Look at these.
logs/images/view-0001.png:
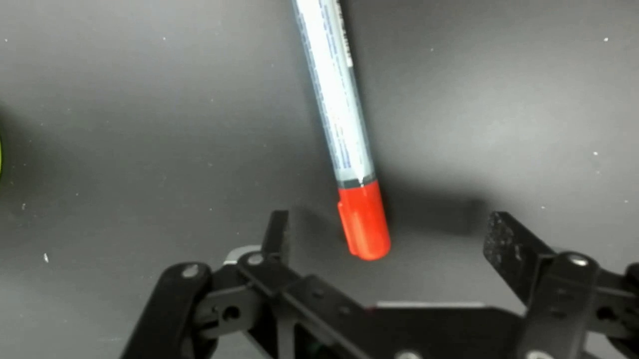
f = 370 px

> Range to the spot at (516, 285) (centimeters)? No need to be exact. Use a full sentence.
From the viewpoint of this photo, the spot at (516, 285) is 14 cm away.
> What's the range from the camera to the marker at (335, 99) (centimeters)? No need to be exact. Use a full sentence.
From where the picture was taken, the marker at (335, 99) is about 15 cm away.
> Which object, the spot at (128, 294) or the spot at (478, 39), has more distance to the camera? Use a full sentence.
Seen from the camera, of the spot at (128, 294) and the spot at (478, 39) the further one is the spot at (128, 294).
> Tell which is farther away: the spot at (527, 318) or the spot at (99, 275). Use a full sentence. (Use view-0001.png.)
When the spot at (527, 318) and the spot at (99, 275) are compared by camera distance, the farther is the spot at (99, 275).
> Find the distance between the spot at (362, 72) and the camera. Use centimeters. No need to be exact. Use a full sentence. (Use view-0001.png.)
The z-distance from the camera to the spot at (362, 72) is 16 cm.
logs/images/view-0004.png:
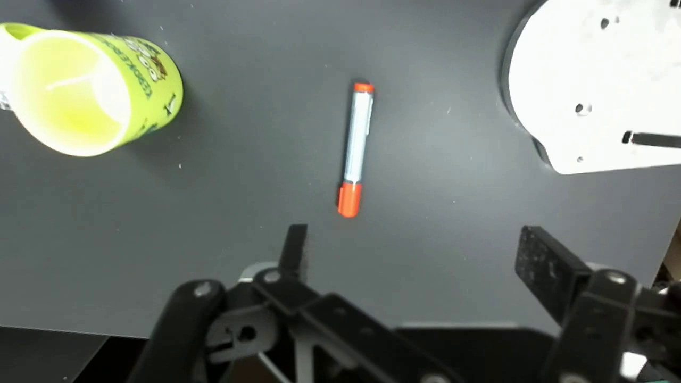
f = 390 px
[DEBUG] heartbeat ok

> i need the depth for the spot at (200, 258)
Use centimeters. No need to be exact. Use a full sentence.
The spot at (200, 258) is at a depth of 43 cm.
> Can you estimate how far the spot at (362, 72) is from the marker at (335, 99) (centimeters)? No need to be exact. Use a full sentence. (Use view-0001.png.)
In the real scene, the marker at (335, 99) and the spot at (362, 72) are separated by 2 cm, point to point.
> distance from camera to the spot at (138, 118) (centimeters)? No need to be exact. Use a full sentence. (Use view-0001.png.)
Seen from the camera, the spot at (138, 118) lies at a depth of 17 cm.
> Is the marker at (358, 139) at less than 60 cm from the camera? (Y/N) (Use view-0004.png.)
Y
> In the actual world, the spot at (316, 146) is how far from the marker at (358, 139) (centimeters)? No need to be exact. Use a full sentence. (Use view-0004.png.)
A string stretched from the spot at (316, 146) to the marker at (358, 139) would measure 5 cm.
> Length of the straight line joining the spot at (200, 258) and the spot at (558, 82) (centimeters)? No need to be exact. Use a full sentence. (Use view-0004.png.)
The 3D distance between the spot at (200, 258) and the spot at (558, 82) comes to 39 cm.
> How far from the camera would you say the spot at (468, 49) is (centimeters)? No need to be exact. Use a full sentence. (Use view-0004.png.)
The depth at the spot at (468, 49) is 34 cm.
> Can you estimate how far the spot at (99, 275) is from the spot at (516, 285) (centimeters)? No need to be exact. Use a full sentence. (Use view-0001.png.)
The Euclidean distance from the spot at (516, 285) to the spot at (99, 275) measures 20 cm.
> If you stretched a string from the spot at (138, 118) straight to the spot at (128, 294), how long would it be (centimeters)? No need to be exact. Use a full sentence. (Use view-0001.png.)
The segment joining the spot at (138, 118) and the spot at (128, 294) has a length of 10 cm.
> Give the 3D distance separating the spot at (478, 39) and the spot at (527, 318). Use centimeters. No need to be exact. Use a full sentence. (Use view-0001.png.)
The direct distance between the spot at (478, 39) and the spot at (527, 318) works out to 12 cm.
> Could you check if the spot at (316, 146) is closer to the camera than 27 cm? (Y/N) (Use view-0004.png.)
N
